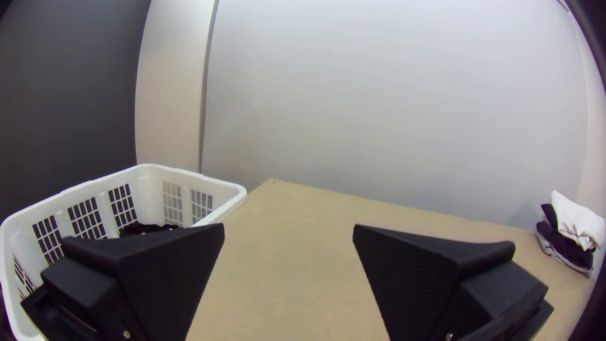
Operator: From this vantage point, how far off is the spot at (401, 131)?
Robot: It's about 58.3 cm away.
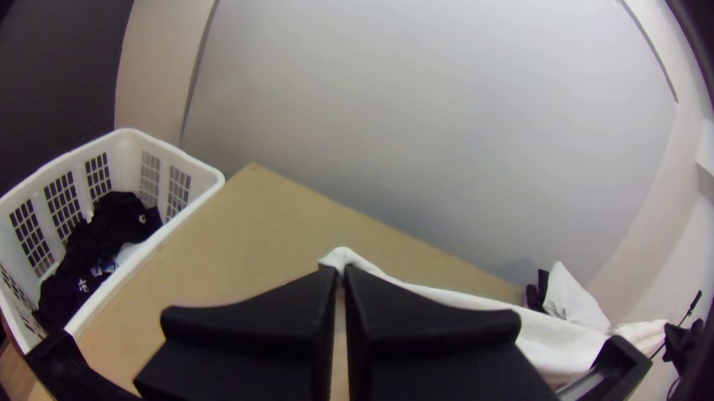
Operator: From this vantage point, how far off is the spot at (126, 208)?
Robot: It's about 52.8 cm away.
